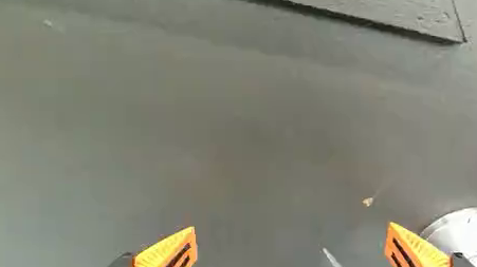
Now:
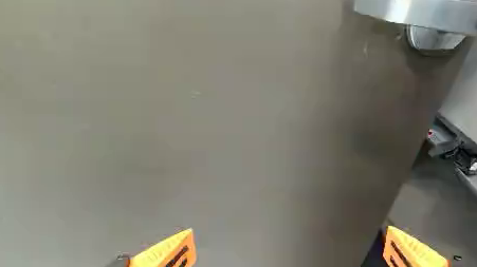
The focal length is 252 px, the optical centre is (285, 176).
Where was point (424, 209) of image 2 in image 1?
hidden
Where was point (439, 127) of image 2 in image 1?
hidden
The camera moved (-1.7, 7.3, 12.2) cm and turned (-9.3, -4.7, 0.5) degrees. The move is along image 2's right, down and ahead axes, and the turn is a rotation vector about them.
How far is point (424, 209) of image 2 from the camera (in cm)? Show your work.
Match in image 1: hidden, so can't triangulate
Estimated depth ≈ 115.8 cm
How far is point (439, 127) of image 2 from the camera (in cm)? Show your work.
Match in image 1: hidden, so can't triangulate
Estimated depth ≈ 91.6 cm
